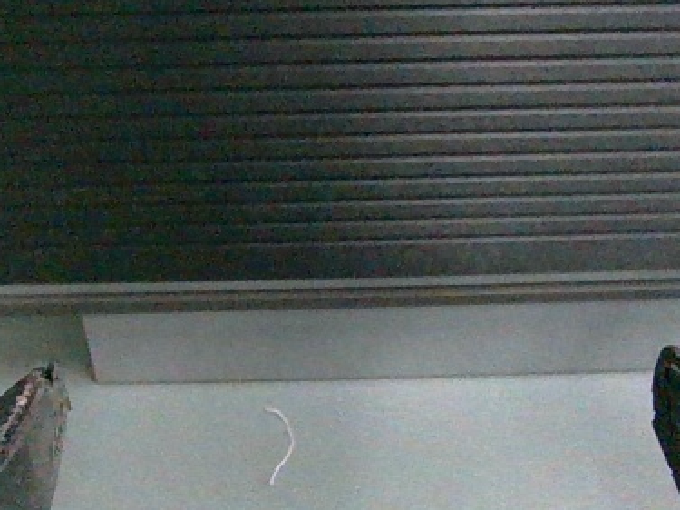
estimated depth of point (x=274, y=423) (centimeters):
82.9
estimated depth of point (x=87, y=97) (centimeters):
61.7
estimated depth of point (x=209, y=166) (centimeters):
66.2
